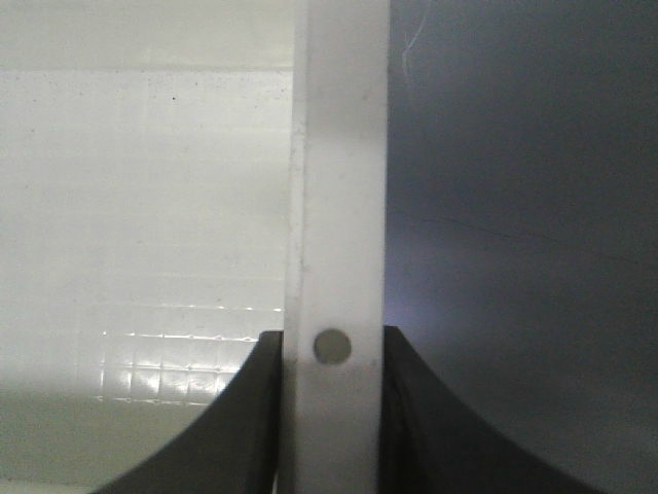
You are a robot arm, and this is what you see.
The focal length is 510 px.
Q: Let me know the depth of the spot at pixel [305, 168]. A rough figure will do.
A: 0.09m
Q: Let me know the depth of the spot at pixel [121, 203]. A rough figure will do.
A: 0.31m
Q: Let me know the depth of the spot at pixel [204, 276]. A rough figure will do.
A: 0.31m
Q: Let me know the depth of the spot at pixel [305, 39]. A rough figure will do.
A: 0.10m
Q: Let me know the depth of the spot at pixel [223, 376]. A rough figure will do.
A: 0.30m
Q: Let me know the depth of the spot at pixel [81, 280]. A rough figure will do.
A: 0.31m
